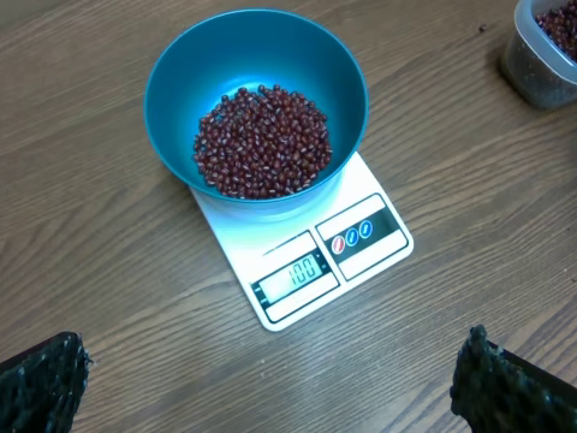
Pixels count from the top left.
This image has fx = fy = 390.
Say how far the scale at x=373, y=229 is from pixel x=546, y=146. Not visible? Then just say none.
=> 8 inches
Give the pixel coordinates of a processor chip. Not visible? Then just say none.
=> none
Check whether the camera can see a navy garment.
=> No
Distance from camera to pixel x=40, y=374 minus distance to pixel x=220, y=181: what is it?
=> -10 inches
